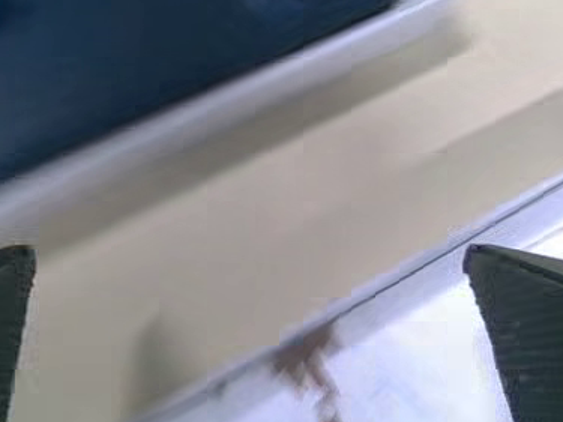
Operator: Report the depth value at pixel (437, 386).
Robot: It's 6.3 in away.
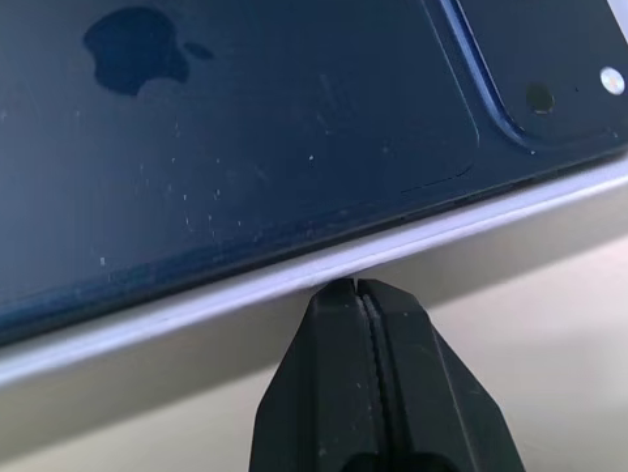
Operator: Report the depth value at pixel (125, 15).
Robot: It's 3.5 in away.
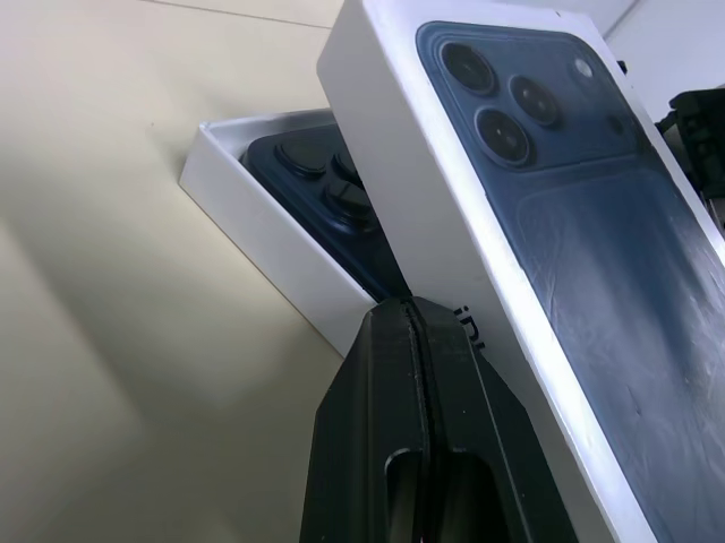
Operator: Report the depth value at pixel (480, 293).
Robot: It's 3.3 in away.
